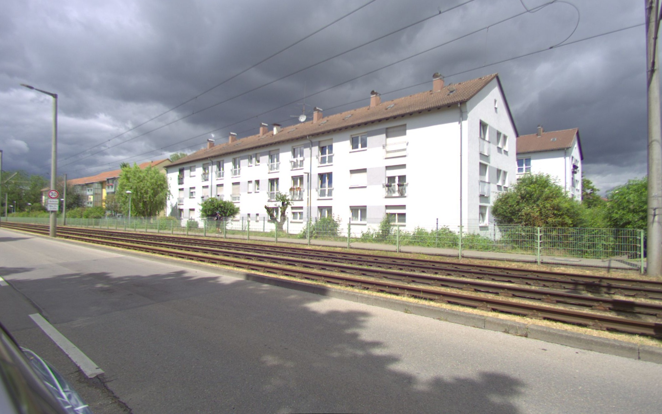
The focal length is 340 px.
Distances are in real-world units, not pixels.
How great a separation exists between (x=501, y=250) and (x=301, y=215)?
2017 centimetres

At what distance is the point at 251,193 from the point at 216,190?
7421 millimetres

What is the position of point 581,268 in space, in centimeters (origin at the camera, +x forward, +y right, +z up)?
(1002, 743, -178)

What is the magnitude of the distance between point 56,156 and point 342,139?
20351 millimetres

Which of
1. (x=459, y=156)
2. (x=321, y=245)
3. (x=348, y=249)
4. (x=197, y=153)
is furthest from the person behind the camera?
(x=197, y=153)

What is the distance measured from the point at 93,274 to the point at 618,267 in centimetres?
1433

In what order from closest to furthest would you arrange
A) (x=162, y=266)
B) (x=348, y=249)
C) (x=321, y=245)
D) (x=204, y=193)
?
1. (x=162, y=266)
2. (x=348, y=249)
3. (x=321, y=245)
4. (x=204, y=193)

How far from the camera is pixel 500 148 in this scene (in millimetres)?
25536

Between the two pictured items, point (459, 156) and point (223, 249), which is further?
point (459, 156)

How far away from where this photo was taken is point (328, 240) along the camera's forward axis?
19683 millimetres

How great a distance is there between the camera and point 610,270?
31.5ft

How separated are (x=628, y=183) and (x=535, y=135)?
136 ft

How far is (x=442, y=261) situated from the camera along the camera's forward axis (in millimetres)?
12182

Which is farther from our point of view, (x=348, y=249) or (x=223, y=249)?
(x=223, y=249)

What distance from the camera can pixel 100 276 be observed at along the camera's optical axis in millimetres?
8381

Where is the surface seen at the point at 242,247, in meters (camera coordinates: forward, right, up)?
(18.21, -4.42, -2.12)

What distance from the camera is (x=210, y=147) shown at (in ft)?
170

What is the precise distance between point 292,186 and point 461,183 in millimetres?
15890

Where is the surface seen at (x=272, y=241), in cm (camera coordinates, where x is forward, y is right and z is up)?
(1897, -297, -191)

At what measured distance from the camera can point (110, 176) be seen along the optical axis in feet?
249

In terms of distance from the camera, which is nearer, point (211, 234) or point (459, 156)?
point (459, 156)

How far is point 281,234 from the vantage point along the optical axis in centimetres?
2245

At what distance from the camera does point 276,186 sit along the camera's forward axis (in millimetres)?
33782
